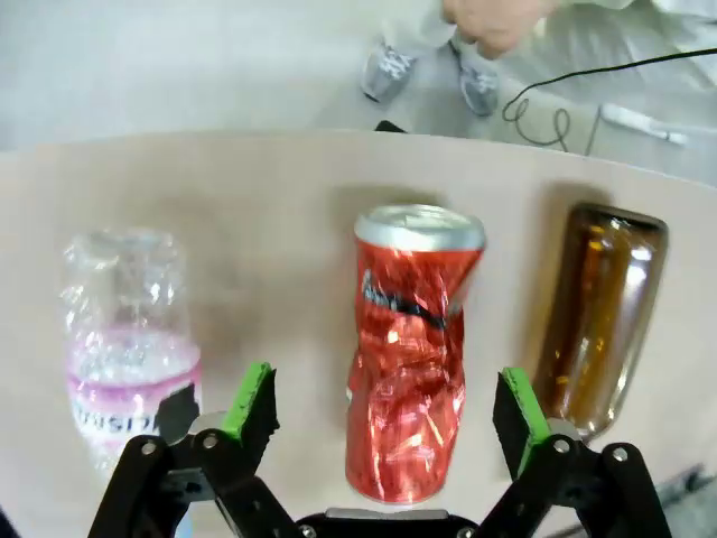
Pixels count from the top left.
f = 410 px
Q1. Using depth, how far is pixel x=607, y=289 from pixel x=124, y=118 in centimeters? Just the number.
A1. 99.7

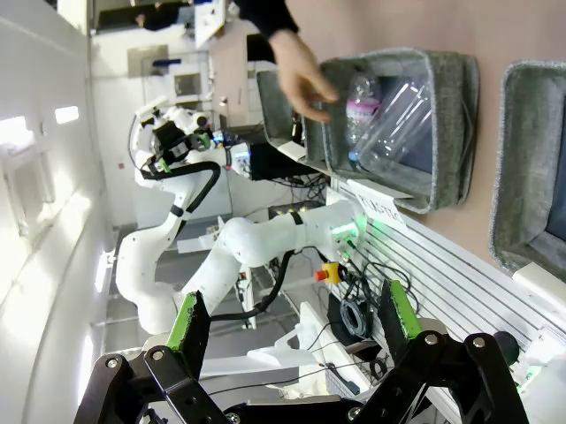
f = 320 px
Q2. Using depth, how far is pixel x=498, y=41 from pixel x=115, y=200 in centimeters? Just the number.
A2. 558.0

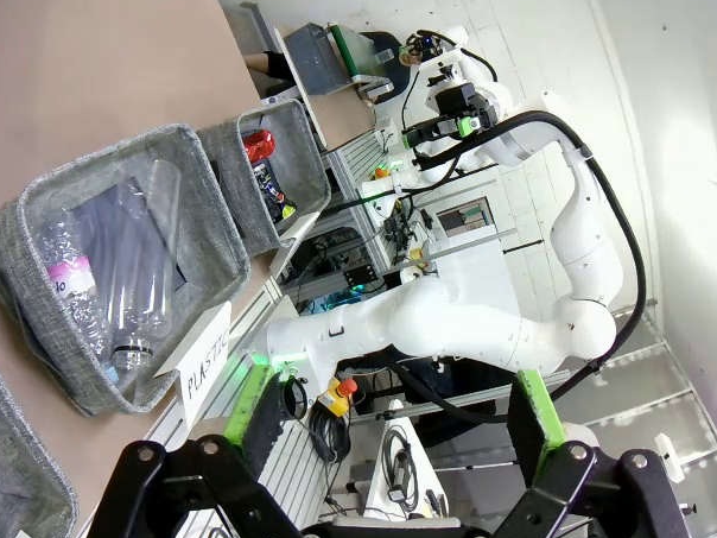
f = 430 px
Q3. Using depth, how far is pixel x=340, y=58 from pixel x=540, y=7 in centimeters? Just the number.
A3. 202.8

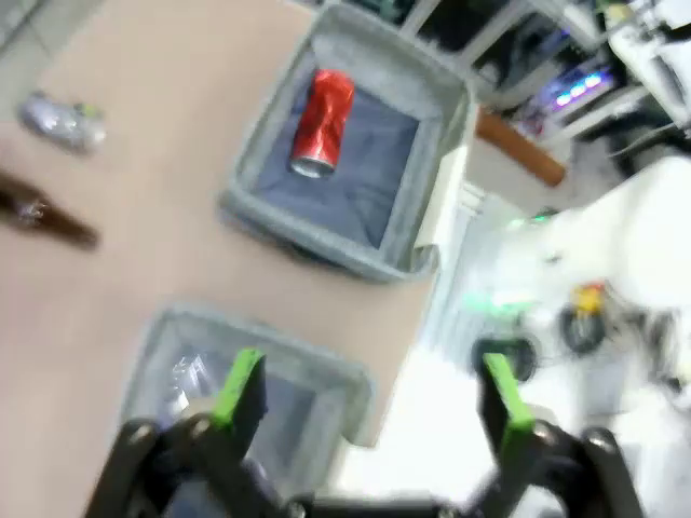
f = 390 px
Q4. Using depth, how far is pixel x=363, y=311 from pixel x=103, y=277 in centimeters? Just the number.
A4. 30.0

